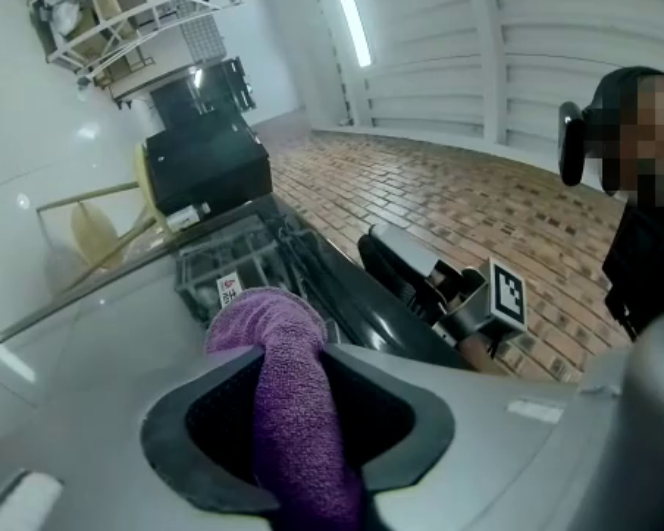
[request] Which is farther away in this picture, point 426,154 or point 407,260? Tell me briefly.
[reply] Of point 426,154 and point 407,260, the one farther from the camera is point 426,154.
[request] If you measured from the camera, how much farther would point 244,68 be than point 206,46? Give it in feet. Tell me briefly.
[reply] Behind point 206,46, at a greater camera distance, sits point 244,68, by 2.2 feet.
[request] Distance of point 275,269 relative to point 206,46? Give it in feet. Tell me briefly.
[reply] A string stretched from point 206,46 to point 275,269 would measure 12.8 feet.
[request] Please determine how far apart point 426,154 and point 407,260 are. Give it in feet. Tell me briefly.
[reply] The straight-line distance between point 426,154 and point 407,260 is 4.8 feet.
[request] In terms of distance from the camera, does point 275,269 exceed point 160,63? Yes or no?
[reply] no
